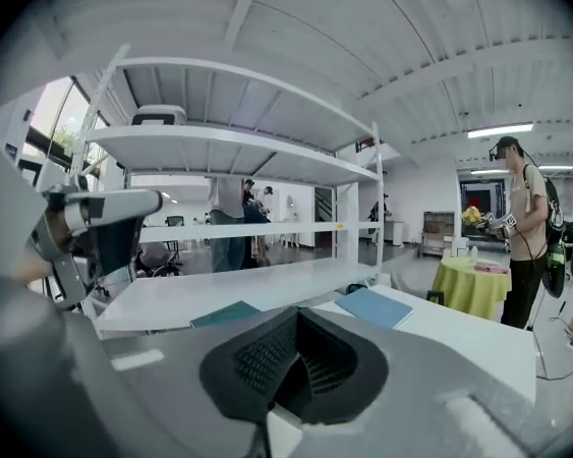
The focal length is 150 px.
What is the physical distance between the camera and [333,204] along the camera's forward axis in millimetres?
1705

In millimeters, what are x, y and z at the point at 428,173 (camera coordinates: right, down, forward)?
(3563, -1445, 2854)

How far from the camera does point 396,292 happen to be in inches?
18.69

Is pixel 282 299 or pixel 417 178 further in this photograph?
pixel 417 178

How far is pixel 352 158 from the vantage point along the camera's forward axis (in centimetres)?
159.4

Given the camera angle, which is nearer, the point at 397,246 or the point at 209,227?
the point at 209,227

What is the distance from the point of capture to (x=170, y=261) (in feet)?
3.838

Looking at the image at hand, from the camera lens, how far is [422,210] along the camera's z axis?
121.20 inches

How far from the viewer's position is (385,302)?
0.401 metres

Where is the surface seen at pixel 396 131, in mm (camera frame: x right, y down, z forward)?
(2057, -1890, 2240)

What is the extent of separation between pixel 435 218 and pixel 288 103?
163.93 inches

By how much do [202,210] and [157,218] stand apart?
1.744 metres

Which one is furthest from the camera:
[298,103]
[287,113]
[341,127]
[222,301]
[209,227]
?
[341,127]

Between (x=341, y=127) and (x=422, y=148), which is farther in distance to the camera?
(x=422, y=148)

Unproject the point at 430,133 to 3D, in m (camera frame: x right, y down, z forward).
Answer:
(2.713, -1.881, 1.967)

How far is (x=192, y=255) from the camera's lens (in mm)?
3573

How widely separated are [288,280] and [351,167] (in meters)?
0.899

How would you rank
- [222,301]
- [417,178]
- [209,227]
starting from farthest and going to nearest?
[417,178]
[222,301]
[209,227]

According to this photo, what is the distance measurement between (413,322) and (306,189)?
368.8cm

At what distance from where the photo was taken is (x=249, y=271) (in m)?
1.216

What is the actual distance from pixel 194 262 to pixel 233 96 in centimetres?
318.9

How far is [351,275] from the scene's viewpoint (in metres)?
1.097

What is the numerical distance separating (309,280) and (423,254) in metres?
3.855
